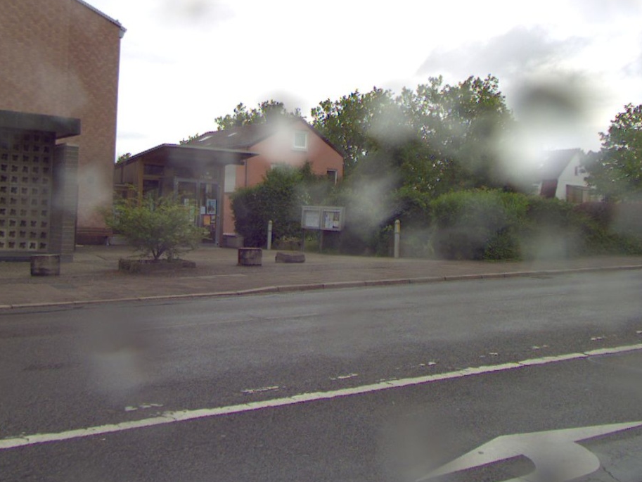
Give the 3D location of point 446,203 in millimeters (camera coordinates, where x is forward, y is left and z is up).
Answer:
(22507, -3908, 1152)

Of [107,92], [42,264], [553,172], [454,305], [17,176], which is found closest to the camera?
[454,305]

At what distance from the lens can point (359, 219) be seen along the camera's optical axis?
2594 centimetres

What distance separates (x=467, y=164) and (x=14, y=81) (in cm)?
3293

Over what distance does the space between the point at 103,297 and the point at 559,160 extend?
67915mm

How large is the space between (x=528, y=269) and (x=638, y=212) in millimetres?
10892

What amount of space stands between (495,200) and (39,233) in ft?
45.7

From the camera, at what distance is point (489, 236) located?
22.1m

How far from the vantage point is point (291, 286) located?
13.6 m

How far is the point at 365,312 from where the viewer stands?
32.9 ft

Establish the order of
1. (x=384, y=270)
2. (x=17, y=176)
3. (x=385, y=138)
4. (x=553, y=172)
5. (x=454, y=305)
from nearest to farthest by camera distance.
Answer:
(x=454, y=305) → (x=384, y=270) → (x=17, y=176) → (x=385, y=138) → (x=553, y=172)

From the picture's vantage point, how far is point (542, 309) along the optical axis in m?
10.6

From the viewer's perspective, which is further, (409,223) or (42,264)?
(409,223)

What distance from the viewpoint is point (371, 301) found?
1135 centimetres

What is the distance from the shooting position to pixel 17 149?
19.0 meters

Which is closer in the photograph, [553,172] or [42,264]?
[42,264]

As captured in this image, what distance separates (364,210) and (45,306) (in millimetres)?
17024

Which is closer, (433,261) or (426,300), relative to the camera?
(426,300)

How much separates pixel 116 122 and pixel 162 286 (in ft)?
54.0

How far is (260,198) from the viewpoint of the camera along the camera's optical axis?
29.5 m

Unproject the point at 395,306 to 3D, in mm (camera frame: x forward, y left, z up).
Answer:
(10549, -1071, -913)

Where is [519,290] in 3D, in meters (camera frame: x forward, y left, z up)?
(12.77, -3.42, -0.82)

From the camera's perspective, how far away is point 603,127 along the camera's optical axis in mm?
57027
